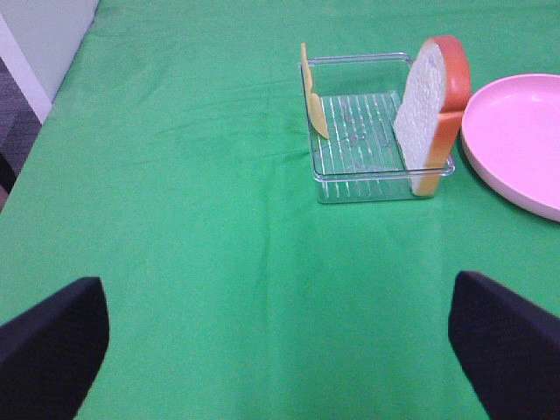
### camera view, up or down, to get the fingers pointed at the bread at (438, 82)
up

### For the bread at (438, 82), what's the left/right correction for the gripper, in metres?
0.139 m right

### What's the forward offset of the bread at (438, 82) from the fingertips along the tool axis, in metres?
0.270 m

